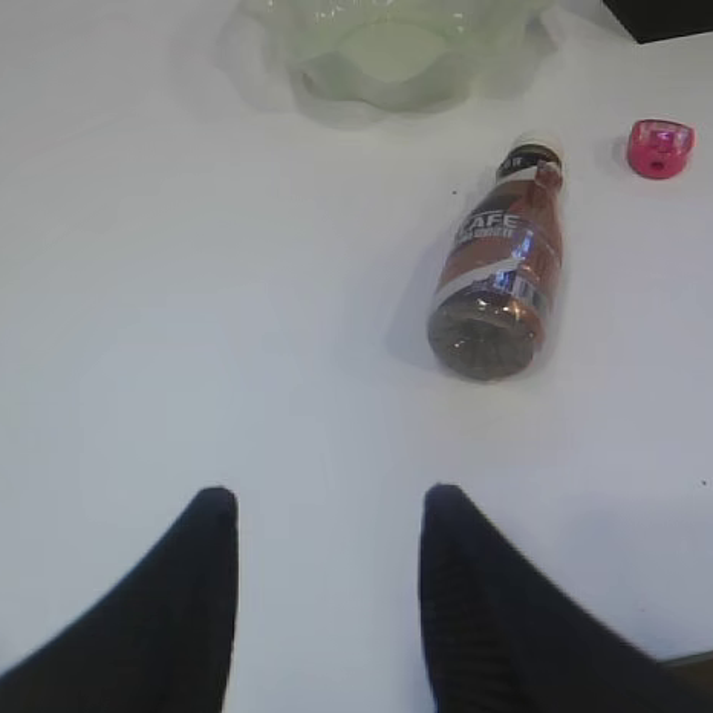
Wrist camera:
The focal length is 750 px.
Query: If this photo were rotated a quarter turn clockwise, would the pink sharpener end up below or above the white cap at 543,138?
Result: Below.
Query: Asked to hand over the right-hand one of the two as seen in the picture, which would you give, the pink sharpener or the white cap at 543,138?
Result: The pink sharpener.
